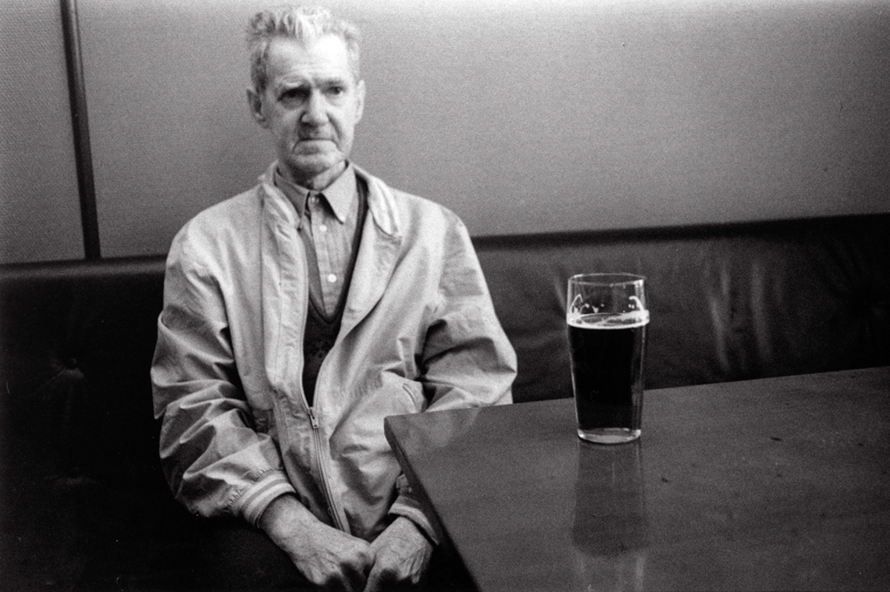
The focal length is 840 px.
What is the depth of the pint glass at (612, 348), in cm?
90.9
